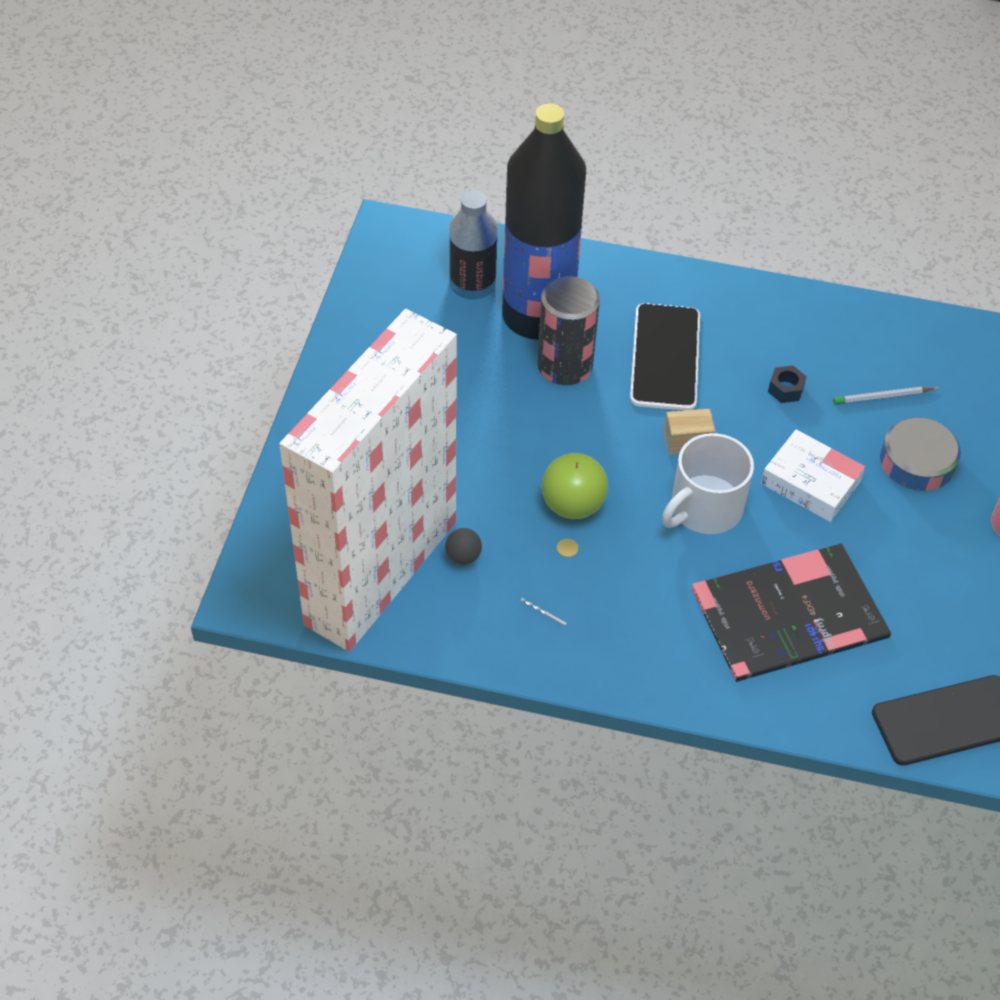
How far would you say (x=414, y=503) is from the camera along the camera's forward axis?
1701 millimetres

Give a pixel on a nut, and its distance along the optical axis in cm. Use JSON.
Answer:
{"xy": [788, 377], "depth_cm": 196.4}

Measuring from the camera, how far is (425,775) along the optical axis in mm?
2514

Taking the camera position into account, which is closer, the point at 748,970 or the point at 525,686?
the point at 525,686

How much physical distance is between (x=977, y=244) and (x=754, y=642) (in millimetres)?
1730

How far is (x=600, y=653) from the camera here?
174.3 centimetres

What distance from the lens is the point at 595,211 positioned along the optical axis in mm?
3243

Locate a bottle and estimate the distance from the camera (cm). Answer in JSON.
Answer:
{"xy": [473, 248], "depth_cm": 196.9}

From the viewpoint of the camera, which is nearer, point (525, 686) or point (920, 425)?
point (525, 686)

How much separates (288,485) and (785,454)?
0.61 m

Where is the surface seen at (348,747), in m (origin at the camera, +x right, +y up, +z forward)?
(-0.230, -0.376, 2.539)

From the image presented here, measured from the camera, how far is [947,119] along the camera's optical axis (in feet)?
11.24

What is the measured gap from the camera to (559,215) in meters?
1.84

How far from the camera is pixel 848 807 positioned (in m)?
2.50

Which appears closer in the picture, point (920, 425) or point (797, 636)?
point (797, 636)

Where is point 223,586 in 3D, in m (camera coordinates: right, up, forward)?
(-0.295, -0.092, 1.782)

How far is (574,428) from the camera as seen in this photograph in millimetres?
1922

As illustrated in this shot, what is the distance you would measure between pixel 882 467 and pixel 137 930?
123.7 cm

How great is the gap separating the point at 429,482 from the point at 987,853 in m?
1.21
